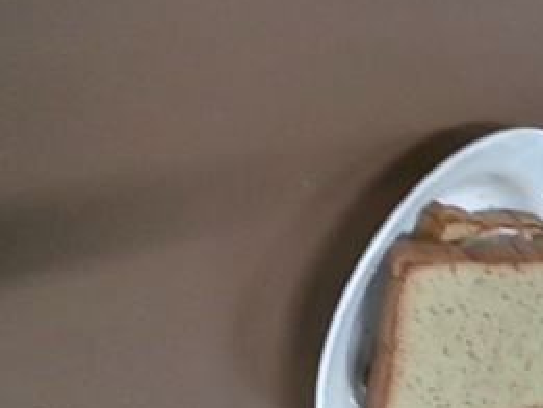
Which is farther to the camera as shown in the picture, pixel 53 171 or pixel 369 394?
pixel 369 394

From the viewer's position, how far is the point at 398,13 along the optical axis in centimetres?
37.2

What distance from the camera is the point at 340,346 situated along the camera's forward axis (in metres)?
0.407

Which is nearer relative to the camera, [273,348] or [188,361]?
[188,361]

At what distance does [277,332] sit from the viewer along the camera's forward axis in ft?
1.344

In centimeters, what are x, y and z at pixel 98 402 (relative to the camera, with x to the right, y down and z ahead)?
(-7.1, 8.3, 35.9)

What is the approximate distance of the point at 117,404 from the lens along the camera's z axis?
0.365m

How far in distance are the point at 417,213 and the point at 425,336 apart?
0.206 ft

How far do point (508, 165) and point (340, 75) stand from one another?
0.423ft

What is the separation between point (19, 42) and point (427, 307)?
0.230 m

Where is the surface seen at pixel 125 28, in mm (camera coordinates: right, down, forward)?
(-52, -64, 296)

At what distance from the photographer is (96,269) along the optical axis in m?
0.331

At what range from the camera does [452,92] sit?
418 millimetres

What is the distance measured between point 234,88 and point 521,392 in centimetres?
24.4

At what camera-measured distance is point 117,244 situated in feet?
1.090

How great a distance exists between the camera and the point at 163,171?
331mm

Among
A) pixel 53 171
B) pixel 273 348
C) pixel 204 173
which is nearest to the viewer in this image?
pixel 53 171

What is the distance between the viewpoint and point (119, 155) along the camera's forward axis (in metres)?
0.316

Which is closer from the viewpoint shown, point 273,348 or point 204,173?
point 204,173

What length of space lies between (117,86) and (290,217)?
4.51 inches

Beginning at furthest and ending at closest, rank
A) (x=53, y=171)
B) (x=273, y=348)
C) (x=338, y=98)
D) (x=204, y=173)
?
(x=273, y=348) → (x=338, y=98) → (x=204, y=173) → (x=53, y=171)

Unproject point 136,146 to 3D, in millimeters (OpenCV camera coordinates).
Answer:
(-51, -23, 319)

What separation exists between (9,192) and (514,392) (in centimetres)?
29.1
